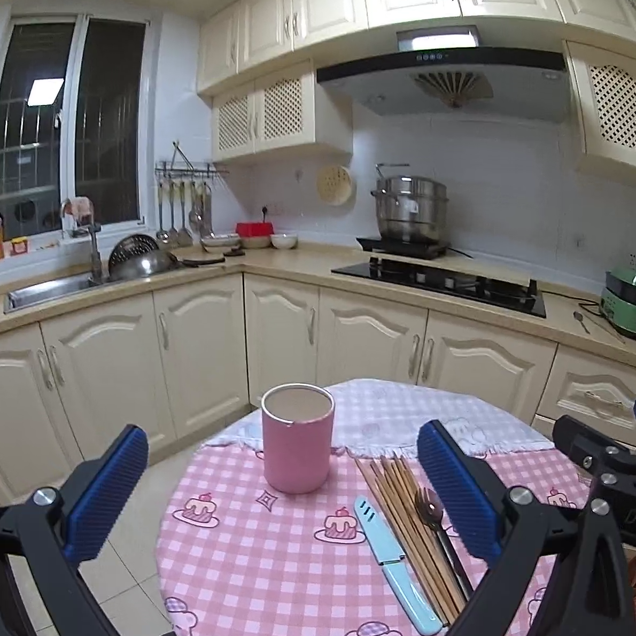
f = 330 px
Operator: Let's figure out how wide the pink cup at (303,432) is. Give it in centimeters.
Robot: Approx. 7.4 centimeters
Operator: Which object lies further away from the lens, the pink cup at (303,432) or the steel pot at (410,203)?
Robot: The steel pot
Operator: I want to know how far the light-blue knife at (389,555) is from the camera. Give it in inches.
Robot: Approx. 10.3 inches
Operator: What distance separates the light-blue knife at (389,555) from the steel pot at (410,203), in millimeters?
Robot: Approx. 1082 millimeters
